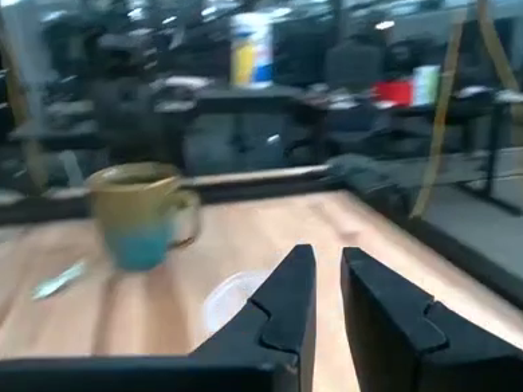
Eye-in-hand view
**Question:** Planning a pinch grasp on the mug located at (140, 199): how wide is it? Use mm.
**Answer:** 114

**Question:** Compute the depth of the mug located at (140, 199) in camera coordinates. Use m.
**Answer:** 0.488

